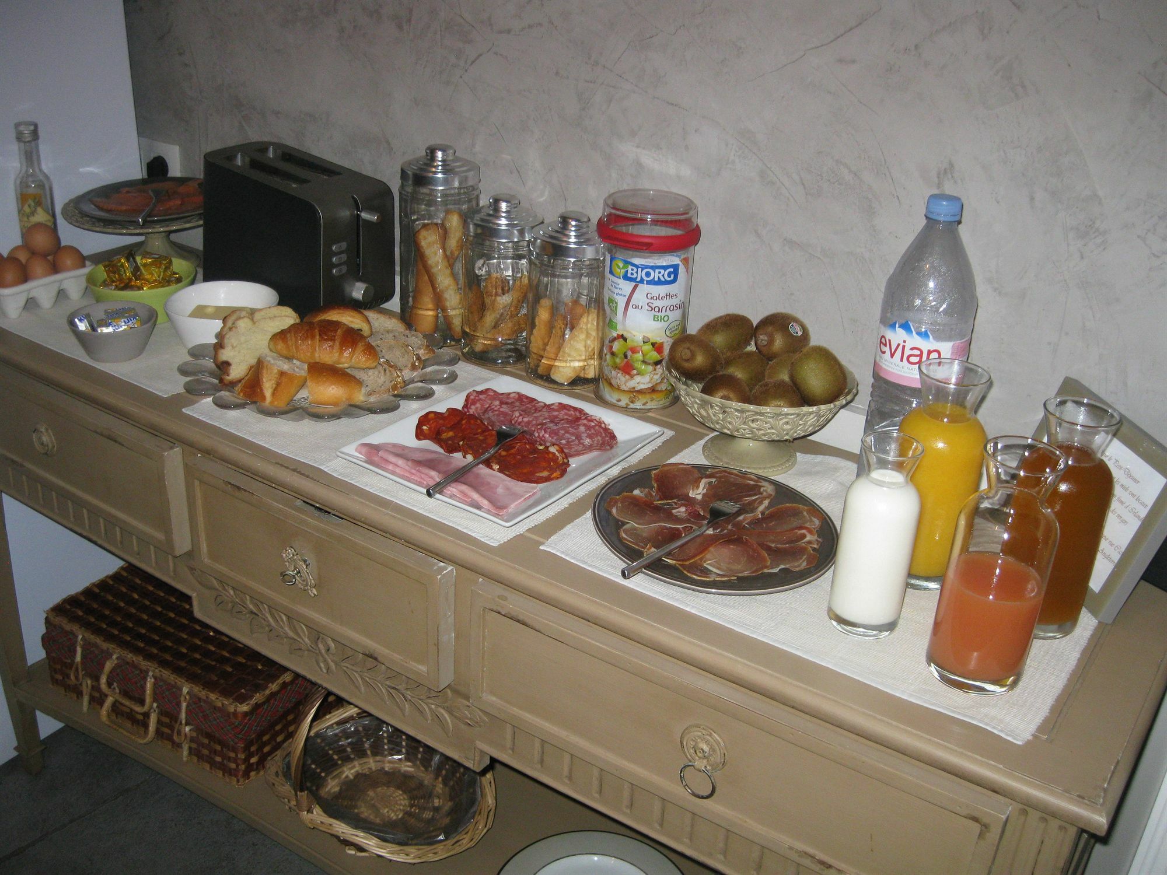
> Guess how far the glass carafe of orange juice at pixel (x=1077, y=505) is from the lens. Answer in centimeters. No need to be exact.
About 132 centimeters
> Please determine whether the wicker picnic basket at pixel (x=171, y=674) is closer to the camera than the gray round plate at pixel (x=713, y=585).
No
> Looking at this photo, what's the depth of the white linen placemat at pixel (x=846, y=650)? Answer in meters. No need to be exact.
About 1.33 meters
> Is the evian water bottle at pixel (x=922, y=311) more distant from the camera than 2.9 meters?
No
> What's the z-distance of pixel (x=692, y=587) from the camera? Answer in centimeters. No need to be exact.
About 138 centimeters
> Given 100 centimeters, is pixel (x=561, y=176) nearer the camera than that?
No
